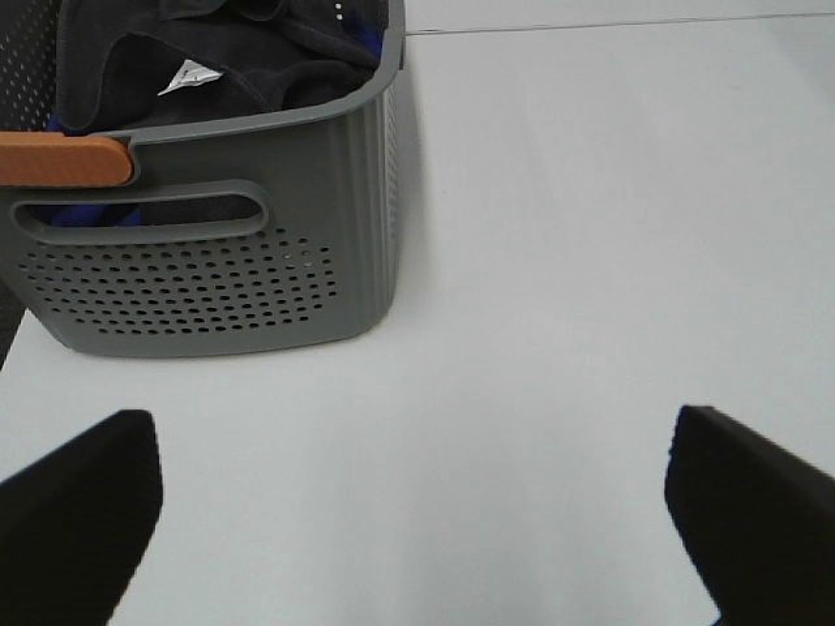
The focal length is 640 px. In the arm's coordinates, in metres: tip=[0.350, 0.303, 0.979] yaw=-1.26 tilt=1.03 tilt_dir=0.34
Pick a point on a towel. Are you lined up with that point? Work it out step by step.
Towel: at (249, 59)
Where the gripper would land if lowered straight down: below the image
Gap right in the image ≈ -0.123 m
Gap up in the image ≈ 0.370 m
Image right, in the arm's axes = (cos(yaw), sin(yaw)) = (cos(-1.26), sin(-1.26)) = (0.306, -0.952)
Image up, in the arm's axes = (-sin(yaw), cos(yaw)) = (0.952, 0.306)
Move = gap right × image right + gap up × image up = -0.123 × (0.306, -0.952) + 0.370 × (0.952, 0.306) = (0.315, 0.230) m
New position = tip + move = (0.350, 0.303) + (0.315, 0.230) = (0.665, 0.533) m
Distance to move = √(0.315² + 0.230²) = 0.390 m
Lined up (within 0.02 m)? 0.390 ≥ 0.02, so no
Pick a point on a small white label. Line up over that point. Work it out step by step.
Small white label: at (191, 77)
Where the gripper would land if lowered straight down: below the image
Gap right in the image ≈ -0.145 m
Gap up in the image ≈ 0.311 m
Image right, in the arm's axes = (cos(yaw), sin(yaw)) = (cos(-1.26), sin(-1.26)) = (0.306, -0.952)
Image up, in the arm's axes = (-sin(yaw), cos(yaw)) = (0.952, 0.306)
Move = gap right × image right + gap up × image up = -0.145 × (0.306, -0.952) + 0.311 × (0.952, 0.306) = (0.252, 0.233) m
New position = tip + move = (0.350, 0.303) + (0.252, 0.233) = (0.602, 0.536) m
Distance to move = √(0.252² + 0.233²) = 0.343 m
Already lined up (within 0.02 m)? 0.343 ≥ 0.02, so no
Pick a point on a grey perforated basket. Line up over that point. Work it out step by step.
Grey perforated basket: at (196, 286)
Where the gripper would land if lowered straight down: below the image
Gap right in the image ≈ -0.127 m
Gap up in the image ≈ 0.176 m
Image right, in the arm's axes = (cos(yaw), sin(yaw)) = (cos(-1.26), sin(-1.26)) = (0.306, -0.952)
Image up, in the arm's axes = (-sin(yaw), cos(yaw)) = (0.952, 0.306)
Move = gap right × image right + gap up × image up = -0.127 × (0.306, -0.952) + 0.176 × (0.952, 0.306) = (0.129, 0.175) m
New position = tip + move = (0.350, 0.303) + (0.129, 0.175) = (0.479, 0.478) m
Distance to move = √(0.129² + 0.175²) = 0.217 m
Already lined up (within 0.02 m)? 0.217 ≥ 0.02, so no
